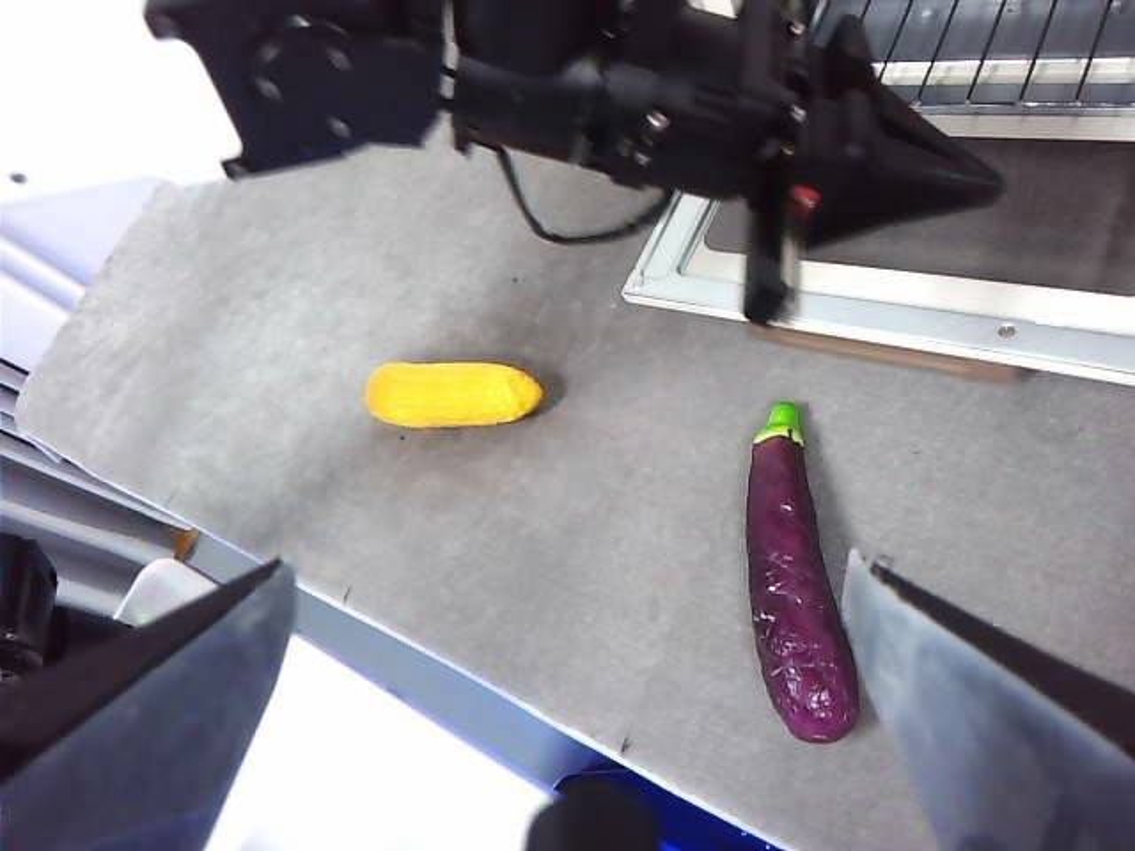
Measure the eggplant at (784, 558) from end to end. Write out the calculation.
Physical size ≈ 15.2 cm
Endpoints: (757, 435), (824, 741)
Size in the image = √((824 - 757)² + (741 - 435)²) = 313 px
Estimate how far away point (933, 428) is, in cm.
40.1
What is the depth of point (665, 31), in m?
0.256
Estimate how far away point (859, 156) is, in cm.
25.9
